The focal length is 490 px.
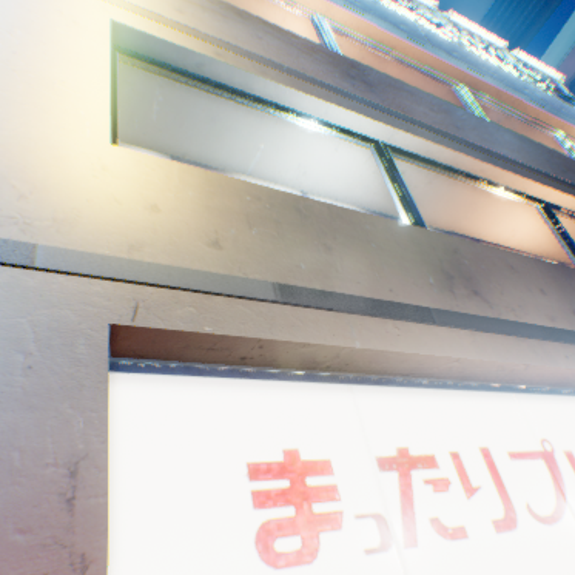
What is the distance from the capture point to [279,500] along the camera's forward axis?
2349mm

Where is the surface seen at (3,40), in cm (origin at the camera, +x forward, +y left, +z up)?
(341, 179, 155)

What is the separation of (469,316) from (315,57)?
358 cm

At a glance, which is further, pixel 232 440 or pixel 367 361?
pixel 367 361

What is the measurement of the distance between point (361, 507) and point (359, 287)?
1.45 meters

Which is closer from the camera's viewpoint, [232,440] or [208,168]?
[232,440]

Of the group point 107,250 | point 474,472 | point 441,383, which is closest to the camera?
point 107,250

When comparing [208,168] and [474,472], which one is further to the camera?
[208,168]

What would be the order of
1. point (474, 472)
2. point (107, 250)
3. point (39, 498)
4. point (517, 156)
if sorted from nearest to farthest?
point (39, 498) < point (107, 250) < point (474, 472) < point (517, 156)

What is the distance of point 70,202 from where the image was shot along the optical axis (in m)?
2.74

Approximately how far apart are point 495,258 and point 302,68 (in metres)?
2.80

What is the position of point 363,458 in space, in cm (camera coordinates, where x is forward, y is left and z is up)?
(272, -44, -98)

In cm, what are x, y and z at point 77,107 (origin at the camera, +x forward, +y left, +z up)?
(330, 130, 111)

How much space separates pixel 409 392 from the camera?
3233mm

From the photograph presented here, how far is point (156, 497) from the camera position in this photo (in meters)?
2.13

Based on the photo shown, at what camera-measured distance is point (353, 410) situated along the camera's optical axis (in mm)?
2923

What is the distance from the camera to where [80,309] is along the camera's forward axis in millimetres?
2332

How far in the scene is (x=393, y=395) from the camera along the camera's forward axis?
3.15 m

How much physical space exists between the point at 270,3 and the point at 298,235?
516 cm

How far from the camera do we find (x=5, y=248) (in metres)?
2.38

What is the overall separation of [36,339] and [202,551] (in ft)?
3.76

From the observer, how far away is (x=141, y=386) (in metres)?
2.45

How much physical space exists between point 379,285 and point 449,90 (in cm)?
660
